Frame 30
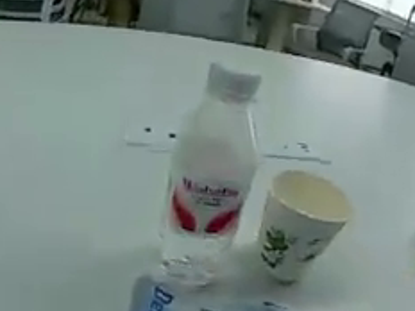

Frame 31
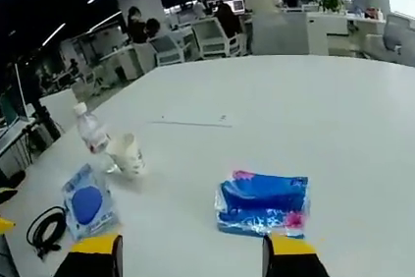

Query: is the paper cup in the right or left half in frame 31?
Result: left
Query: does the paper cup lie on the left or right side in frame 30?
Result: right
